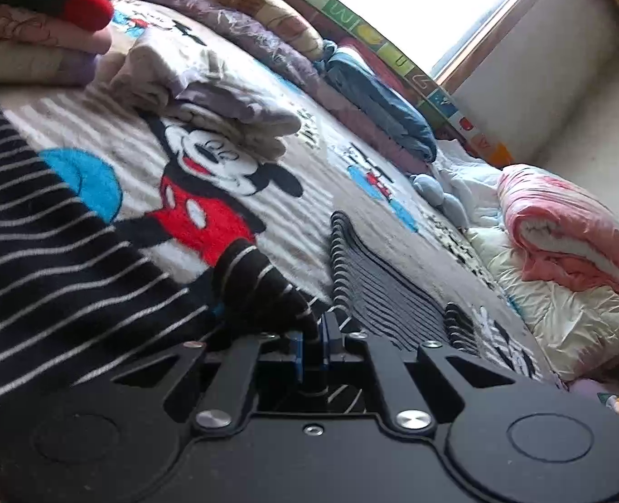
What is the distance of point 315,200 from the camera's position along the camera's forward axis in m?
0.378

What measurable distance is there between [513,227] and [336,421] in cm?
99.0

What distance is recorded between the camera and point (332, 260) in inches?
11.15

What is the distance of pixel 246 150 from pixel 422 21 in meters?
1.564

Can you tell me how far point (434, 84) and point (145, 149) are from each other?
156.6 cm

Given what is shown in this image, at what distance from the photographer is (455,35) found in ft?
4.506

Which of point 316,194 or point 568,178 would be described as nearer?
point 316,194

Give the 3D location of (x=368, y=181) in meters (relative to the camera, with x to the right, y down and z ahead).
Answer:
(0.114, -0.134, 0.639)

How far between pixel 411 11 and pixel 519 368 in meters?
1.638

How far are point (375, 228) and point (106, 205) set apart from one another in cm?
34.4

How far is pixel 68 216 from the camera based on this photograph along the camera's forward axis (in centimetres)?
13.0

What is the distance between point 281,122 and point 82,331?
0.315 m

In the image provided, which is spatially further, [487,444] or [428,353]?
[428,353]

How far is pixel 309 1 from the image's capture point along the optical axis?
1.192 m

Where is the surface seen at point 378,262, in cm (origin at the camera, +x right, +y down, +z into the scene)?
(7.3, 1.2, 35.3)

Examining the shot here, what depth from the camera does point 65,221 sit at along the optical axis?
0.128m

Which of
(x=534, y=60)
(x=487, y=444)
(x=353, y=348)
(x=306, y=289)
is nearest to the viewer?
(x=487, y=444)

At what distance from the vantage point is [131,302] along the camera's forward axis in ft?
0.423

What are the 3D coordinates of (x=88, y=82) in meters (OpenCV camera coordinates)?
(-0.200, -0.150, 0.228)

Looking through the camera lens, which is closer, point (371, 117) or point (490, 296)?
point (490, 296)

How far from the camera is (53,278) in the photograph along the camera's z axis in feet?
0.352

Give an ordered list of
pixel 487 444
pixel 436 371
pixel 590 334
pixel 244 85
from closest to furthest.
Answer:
pixel 487 444 < pixel 436 371 < pixel 244 85 < pixel 590 334

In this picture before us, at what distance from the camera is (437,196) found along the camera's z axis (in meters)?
1.011
